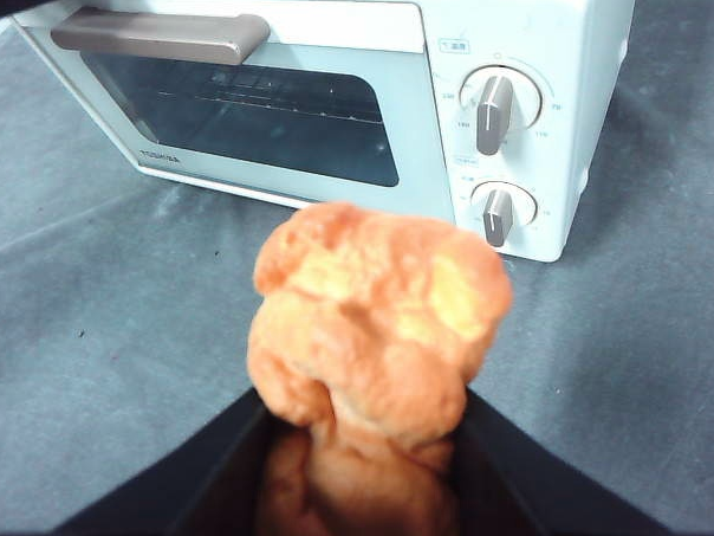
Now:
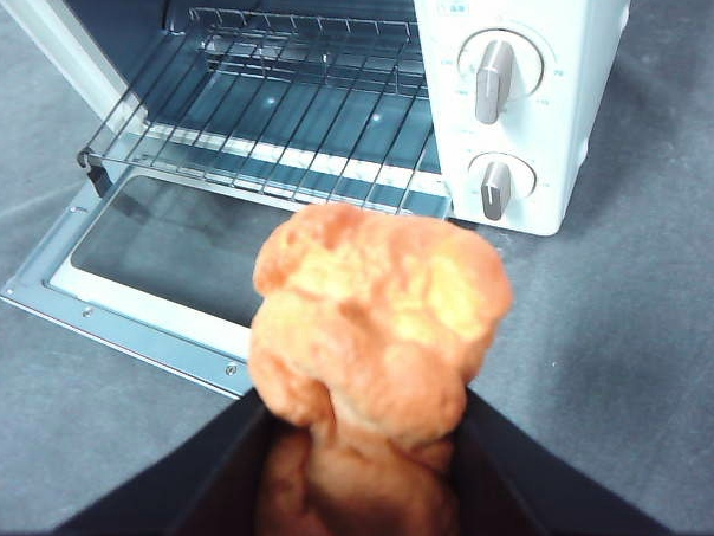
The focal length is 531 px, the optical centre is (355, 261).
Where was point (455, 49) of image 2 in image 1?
[457, 83]
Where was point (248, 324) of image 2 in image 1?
hidden
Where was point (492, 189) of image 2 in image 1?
[494, 217]
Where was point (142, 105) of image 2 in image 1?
[153, 133]
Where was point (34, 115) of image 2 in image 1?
[46, 143]
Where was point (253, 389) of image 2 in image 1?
on the gripper
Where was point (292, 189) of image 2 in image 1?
hidden
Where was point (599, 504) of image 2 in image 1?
on the gripper
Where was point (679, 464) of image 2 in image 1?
[684, 493]
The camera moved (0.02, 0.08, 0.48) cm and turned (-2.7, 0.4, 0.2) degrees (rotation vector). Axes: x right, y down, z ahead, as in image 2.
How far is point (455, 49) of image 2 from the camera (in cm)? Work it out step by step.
In image 1: (457, 83)
Lens distortion: small
Without the rotation = (457, 83) rotated by (2.7, -0.4, -0.2) degrees = (454, 55)
Shift in y = 55 - 49 = 6 px, too small to triangulate
Estimated depth ≈ 22.9 cm
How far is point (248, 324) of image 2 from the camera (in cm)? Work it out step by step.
In image 1: hidden, so can't triangulate
Estimated depth ≈ 38.1 cm
